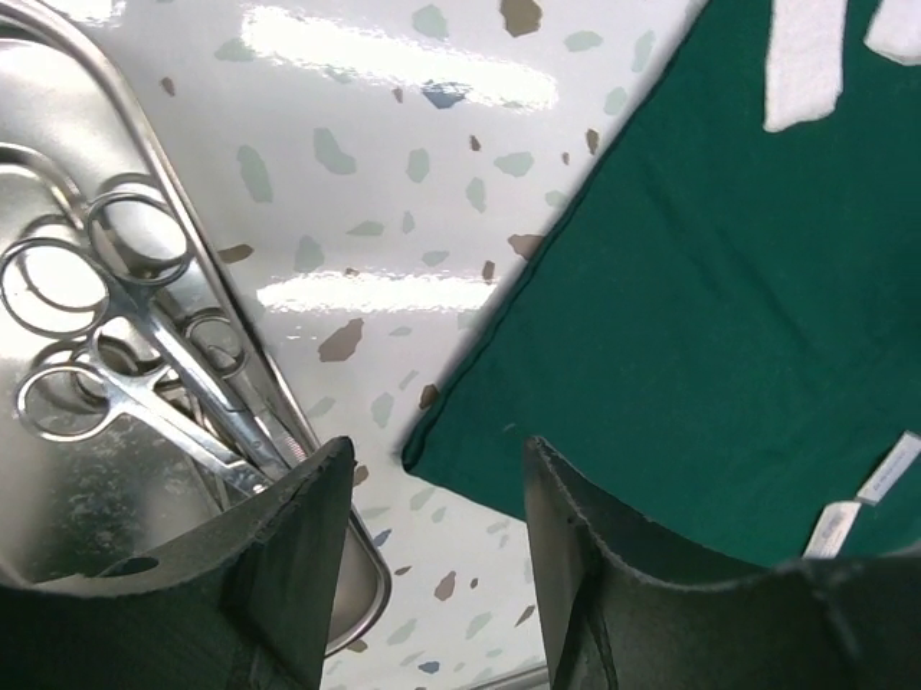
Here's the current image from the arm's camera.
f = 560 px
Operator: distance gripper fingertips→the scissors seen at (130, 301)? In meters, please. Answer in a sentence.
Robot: The separation between the fingertips and the scissors seen at (130, 301) measures 0.117 m.
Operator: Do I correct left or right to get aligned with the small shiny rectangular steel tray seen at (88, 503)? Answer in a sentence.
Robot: For alignment with the small shiny rectangular steel tray, the direction of travel is left.
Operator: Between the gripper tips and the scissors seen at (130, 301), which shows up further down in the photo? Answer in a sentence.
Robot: The gripper tips are further down in the photo.
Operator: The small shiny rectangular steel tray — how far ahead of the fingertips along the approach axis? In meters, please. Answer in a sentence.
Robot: The small shiny rectangular steel tray lies ahead of the gripper tips, along the gripper axis, by 0.014 m.
